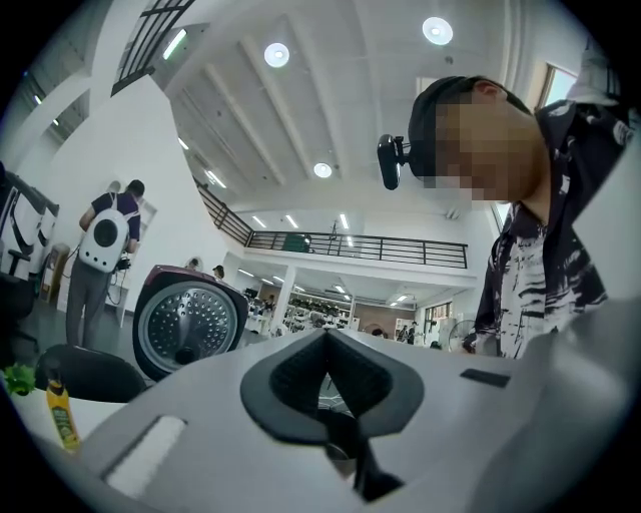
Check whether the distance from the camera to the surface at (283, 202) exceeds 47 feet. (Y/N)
N

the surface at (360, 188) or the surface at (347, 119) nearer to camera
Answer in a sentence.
The surface at (347, 119) is closer to the camera.

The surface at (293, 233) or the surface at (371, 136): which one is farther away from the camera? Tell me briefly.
The surface at (293, 233), I'd say.

